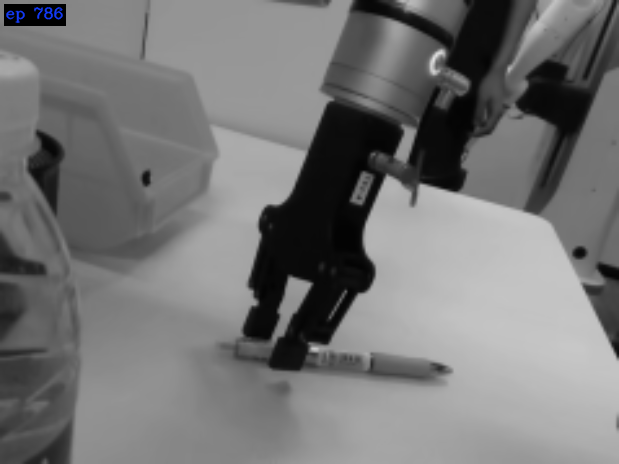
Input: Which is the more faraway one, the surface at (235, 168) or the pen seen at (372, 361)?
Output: The surface at (235, 168).
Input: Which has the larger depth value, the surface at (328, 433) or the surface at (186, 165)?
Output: The surface at (186, 165).
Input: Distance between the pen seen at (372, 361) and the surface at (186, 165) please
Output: ~21.1 cm.
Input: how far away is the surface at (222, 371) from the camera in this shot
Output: ~33.7 cm.
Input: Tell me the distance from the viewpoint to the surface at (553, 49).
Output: ~173.1 cm.
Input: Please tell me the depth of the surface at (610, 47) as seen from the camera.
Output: ~178.7 cm.
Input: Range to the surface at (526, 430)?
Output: ~35.0 cm.
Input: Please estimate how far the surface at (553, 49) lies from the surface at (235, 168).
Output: ~140.3 cm.
